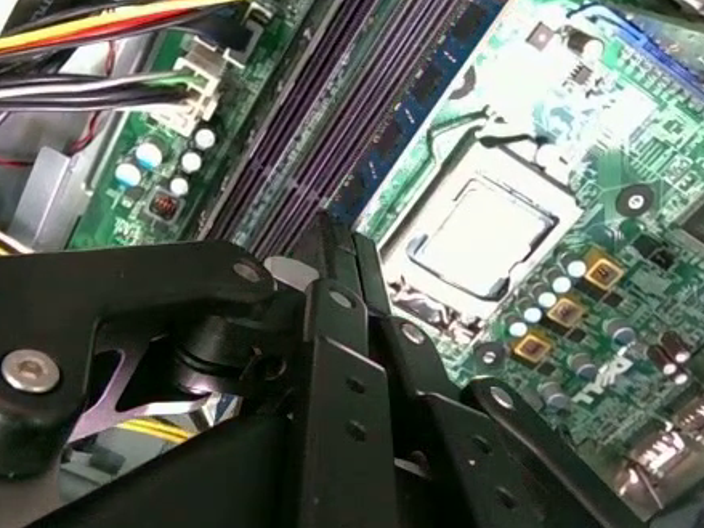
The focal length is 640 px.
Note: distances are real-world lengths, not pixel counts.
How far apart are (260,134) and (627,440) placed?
0.199 m

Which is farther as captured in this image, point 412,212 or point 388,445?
point 412,212

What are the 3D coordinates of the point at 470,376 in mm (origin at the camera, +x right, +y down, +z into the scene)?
(46, 44, 251)

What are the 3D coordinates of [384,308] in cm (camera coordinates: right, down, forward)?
(0.7, 1.0, 13.5)

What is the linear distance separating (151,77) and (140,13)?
22 millimetres

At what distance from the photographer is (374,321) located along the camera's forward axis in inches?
5.13

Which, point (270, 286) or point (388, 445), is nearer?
point (388, 445)

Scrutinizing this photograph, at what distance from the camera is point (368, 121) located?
0.197 m

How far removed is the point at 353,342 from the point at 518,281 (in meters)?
0.131

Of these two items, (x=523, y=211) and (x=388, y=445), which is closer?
(x=388, y=445)

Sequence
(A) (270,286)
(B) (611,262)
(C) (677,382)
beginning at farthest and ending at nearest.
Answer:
(C) (677,382), (B) (611,262), (A) (270,286)

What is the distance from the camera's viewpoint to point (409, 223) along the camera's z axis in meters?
0.214

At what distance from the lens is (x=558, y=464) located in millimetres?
110

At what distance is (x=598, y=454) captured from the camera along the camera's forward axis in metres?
0.276

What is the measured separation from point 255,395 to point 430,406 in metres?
0.030

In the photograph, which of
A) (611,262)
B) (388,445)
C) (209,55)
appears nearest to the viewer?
(388,445)

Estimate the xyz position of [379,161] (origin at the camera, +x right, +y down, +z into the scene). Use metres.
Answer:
(0.008, -0.030, 0.190)

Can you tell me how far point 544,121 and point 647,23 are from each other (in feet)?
0.143

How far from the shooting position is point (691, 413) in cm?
26.2

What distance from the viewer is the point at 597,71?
0.199m

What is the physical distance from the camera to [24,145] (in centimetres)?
21.0

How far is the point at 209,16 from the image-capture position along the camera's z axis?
147 mm

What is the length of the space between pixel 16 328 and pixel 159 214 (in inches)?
5.30
